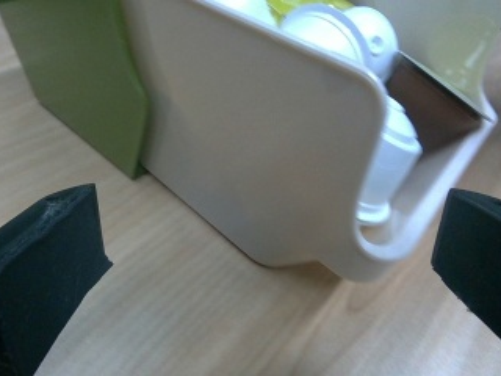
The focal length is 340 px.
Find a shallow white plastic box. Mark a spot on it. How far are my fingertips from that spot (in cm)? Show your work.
Where the fingertips would meet: pixel (265, 210), depth ≈ 11.4 cm
Shallow white plastic box: pixel (266, 116), depth ≈ 10.5 cm
Forward = object depth − fingertip depth = 10.5 − 11.4 = -0.9 cm
Right of the fingertips ≈ 0.0 cm
Down from the fingertips ≈ -2.9 cm
Distance = √(forward² + right² + down²) = √((-0.9)² + 0.0² + (-2.9)²) = 3.0 cm
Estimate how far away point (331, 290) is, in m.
0.162
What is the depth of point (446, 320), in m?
0.154
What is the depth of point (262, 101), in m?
0.102
